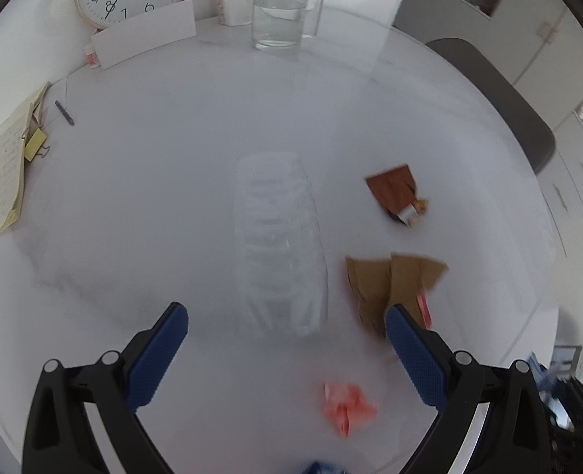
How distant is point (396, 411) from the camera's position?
16.2cm

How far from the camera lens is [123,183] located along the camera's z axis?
202 millimetres

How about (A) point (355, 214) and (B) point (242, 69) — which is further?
(B) point (242, 69)

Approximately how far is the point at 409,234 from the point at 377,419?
0.581 feet

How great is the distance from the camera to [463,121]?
1.029ft

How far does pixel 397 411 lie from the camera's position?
0.16 m

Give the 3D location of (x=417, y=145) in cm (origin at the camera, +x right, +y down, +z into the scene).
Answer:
(15.9, -11.6, 26.6)

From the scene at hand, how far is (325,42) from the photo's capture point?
336 mm

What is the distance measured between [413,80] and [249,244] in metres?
0.40

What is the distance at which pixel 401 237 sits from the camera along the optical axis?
0.22m

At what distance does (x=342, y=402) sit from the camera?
0.472ft

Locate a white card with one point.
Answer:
(147, 37)

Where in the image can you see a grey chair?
(501, 101)

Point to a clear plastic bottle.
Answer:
(279, 248)

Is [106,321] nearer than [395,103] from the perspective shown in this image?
Yes

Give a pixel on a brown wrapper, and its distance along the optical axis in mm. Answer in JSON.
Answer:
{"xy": [397, 192], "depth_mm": 219}

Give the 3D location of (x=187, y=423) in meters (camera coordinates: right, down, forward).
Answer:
(-0.083, 0.151, 0.141)

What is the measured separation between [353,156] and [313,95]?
0.338ft

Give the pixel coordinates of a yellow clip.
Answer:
(35, 145)

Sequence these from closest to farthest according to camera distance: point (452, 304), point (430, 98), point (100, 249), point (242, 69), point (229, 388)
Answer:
point (229, 388) < point (100, 249) < point (452, 304) < point (242, 69) < point (430, 98)

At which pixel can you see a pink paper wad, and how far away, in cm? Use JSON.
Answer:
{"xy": [348, 407], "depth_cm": 14.5}

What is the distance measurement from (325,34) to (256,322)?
0.50 metres

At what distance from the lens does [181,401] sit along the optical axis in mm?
148
